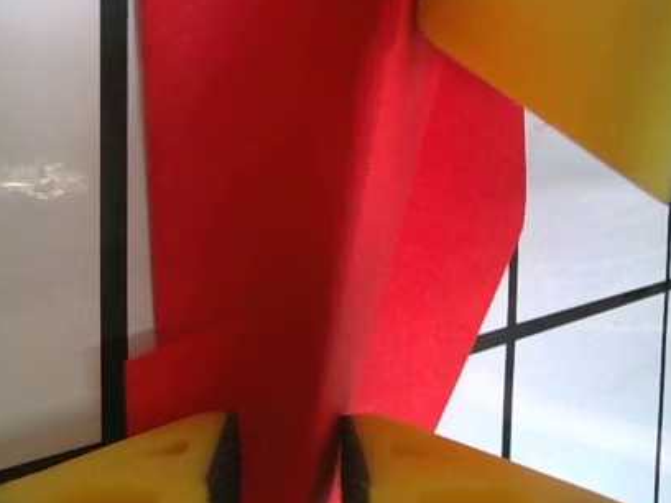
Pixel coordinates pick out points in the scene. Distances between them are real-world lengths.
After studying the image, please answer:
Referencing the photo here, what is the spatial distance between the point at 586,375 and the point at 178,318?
136 mm

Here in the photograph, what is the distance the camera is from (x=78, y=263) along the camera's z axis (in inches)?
3.12

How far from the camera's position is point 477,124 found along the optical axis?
13.4 centimetres

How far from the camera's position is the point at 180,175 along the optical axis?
0.285 ft

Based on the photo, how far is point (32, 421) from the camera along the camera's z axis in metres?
0.077

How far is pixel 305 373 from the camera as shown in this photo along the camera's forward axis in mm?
99

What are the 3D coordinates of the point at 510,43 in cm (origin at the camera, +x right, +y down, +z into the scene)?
(2.0, -2.3, 7.3)

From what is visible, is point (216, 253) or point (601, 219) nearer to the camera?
point (216, 253)

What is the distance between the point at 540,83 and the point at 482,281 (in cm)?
7.7

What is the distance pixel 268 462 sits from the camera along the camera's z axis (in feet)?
0.325

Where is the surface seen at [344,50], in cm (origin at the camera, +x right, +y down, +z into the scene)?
(0.1, -3.1, 9.7)

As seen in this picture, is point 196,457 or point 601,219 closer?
point 196,457

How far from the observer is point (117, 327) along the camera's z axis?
8.4cm

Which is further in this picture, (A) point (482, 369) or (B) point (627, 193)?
(B) point (627, 193)

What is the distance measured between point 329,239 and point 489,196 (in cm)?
5.4

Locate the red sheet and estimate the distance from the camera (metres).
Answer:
[285,135], 0.094 metres

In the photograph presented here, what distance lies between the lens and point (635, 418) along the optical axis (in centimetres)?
21.8

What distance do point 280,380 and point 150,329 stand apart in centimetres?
2.1
